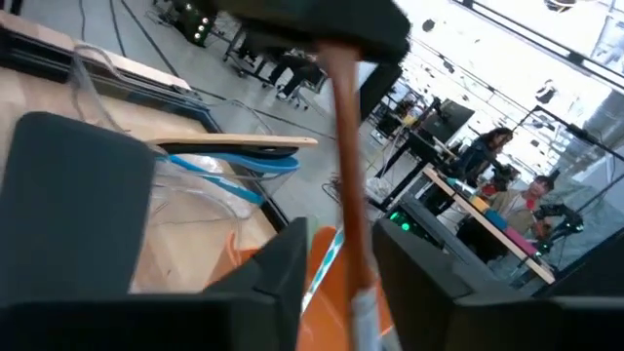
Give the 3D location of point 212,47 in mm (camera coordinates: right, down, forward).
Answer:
(-1539, -1983, 4855)

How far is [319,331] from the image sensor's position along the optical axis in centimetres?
37.2

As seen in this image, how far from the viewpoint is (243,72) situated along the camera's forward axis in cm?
484.8

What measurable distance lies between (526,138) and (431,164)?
5.236ft

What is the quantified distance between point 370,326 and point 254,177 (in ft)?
1.125

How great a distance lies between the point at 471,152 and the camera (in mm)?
3450

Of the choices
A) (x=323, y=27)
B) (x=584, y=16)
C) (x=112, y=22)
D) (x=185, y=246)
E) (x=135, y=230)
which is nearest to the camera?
(x=323, y=27)

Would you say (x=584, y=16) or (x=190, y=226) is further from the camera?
(x=584, y=16)

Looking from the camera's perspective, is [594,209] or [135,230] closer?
[135,230]

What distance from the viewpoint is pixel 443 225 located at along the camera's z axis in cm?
289.0

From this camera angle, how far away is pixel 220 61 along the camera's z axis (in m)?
4.621

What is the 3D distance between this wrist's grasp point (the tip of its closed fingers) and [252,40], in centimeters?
10.2

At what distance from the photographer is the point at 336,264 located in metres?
0.419

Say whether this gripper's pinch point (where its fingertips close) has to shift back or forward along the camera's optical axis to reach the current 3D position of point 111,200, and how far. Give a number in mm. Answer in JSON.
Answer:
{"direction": "forward", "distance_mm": 81}

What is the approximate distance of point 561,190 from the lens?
11.845 feet

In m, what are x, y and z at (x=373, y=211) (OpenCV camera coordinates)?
(0.680, 0.381, 3.521)

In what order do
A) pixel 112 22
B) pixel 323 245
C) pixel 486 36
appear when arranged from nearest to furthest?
pixel 323 245 → pixel 112 22 → pixel 486 36

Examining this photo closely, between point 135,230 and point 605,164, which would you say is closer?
point 135,230

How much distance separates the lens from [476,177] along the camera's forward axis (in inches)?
135.79

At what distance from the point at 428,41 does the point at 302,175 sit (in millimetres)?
3017

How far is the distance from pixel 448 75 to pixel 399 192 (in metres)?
2.108

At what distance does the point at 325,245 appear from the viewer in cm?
40.5

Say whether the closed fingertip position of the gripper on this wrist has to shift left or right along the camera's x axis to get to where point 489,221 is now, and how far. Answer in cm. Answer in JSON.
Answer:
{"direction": "right", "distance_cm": 150.9}

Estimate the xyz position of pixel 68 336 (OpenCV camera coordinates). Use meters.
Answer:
(-0.027, 0.018, 0.035)

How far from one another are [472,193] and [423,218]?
499mm

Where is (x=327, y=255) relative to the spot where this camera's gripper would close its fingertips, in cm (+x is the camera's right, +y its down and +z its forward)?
(0.7, 7.7, 27.4)

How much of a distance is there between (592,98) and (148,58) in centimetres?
483.5
